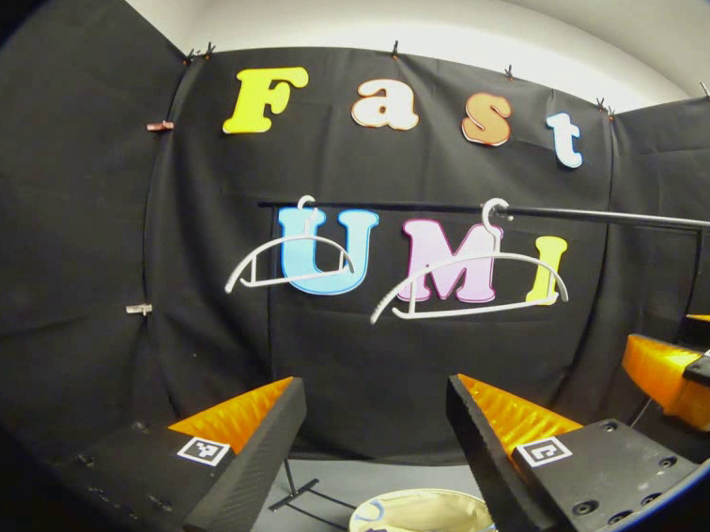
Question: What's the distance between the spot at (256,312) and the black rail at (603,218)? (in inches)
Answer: 40.1 in.

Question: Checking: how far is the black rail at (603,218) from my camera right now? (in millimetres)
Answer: 337 mm.

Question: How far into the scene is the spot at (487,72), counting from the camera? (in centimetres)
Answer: 91.5 cm.

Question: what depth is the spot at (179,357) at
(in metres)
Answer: 0.978 m.

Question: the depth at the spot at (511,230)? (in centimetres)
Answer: 97.0 cm.

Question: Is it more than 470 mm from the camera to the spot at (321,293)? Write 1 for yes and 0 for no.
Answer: 1

